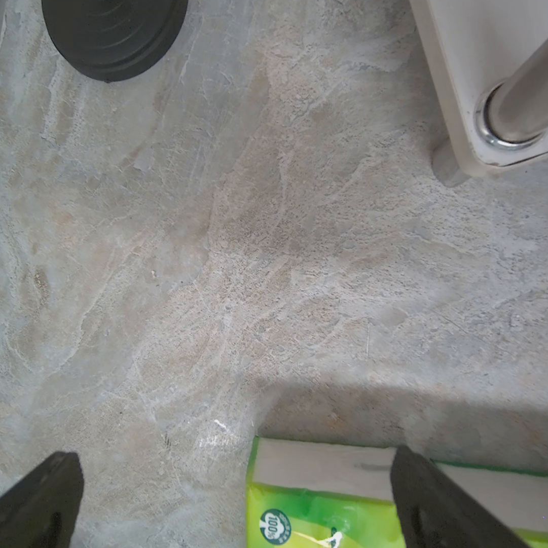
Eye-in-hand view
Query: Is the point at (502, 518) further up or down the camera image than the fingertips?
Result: In the camera image, the point at (502, 518) appears further down.
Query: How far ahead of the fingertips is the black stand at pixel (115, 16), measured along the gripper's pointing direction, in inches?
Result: 8.9 inches from the fingertips.
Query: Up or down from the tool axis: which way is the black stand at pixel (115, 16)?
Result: It's up in the gripper's frame.
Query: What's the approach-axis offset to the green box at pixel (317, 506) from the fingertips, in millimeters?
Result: About 37 millimeters, forward only.
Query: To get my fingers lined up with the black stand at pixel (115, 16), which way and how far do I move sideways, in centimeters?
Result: About 8.6 centimeters to the left.
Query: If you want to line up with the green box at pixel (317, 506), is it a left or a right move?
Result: Right for the green box at pixel (317, 506).
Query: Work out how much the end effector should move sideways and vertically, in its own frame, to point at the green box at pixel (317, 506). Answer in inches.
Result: Move the gripper 1.5 inches to the right and 3.2 inches down.
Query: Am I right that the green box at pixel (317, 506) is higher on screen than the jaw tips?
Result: No.
